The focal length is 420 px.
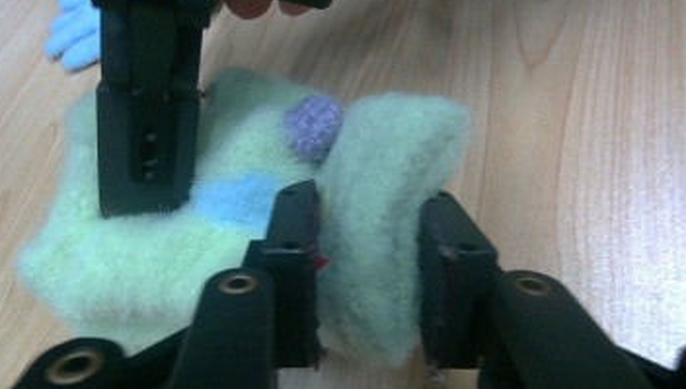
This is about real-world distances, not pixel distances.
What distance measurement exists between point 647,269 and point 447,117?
61 millimetres

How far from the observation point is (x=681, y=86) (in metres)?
0.123

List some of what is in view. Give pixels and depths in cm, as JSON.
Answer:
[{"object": "green fuzzy glove", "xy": [377, 166], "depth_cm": 9.1}, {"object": "green sock", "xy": [230, 212], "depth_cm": 9.9}]

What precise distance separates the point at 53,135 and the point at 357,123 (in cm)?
18.7

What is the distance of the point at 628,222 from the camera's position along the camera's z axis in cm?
10.9

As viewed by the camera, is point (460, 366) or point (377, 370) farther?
point (377, 370)

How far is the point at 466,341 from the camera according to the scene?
0.076m

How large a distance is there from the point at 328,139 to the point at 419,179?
26mm

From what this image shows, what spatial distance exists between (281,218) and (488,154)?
2.97 inches

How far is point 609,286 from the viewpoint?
0.338ft

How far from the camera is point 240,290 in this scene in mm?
67

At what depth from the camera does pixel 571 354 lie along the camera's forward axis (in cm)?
5.6

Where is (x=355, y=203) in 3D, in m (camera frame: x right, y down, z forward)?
(0.003, 0.002, 0.090)

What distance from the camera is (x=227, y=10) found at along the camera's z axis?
215 mm

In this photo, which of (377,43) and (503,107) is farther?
(377,43)

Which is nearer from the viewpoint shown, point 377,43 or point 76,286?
point 76,286

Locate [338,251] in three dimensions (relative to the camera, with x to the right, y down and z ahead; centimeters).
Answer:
(-0.1, 1.2, 8.8)

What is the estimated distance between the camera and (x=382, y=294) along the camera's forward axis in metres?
0.085
